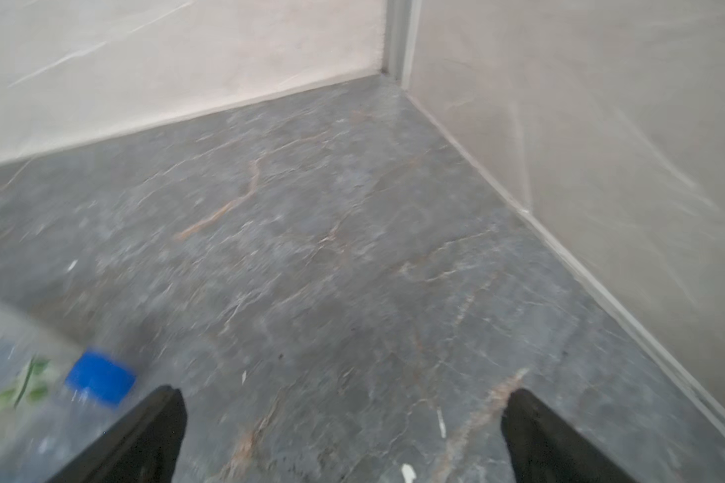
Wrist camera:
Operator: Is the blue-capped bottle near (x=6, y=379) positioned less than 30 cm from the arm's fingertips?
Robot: yes
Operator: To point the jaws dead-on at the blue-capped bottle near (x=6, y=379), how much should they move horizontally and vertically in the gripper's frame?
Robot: left by 18.2 cm, then down by 6.9 cm
